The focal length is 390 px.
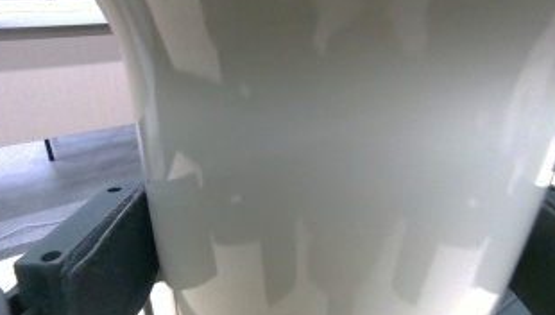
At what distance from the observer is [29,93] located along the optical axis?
1.306 m

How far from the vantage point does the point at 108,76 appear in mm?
1427

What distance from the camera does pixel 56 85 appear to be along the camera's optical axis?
4.397 feet

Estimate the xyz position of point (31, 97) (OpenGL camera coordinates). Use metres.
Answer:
(-0.807, 0.197, -1.311)

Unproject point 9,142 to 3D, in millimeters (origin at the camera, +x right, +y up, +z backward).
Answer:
(-892, 50, -1333)

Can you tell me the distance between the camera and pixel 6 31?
1.202m

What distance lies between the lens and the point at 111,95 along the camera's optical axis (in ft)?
4.796

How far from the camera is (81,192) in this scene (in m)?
1.669

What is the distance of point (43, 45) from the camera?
4.176 feet

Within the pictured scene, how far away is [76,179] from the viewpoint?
177.1cm

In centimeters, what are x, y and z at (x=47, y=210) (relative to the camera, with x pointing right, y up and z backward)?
(-89.7, -20.7, -154.9)

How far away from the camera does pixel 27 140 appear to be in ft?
4.459
